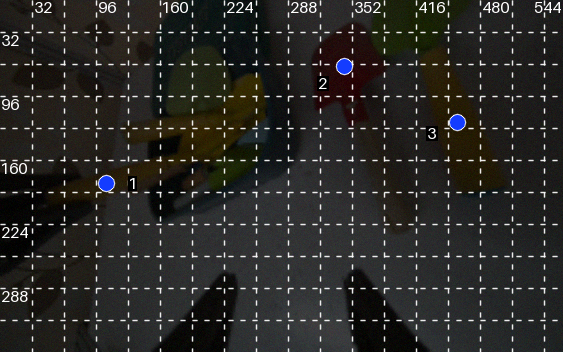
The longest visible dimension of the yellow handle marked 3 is 10.0 centimetres.
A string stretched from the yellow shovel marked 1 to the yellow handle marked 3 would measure 31.0 centimetres.
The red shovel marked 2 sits 18.5 centimetres from the camera.
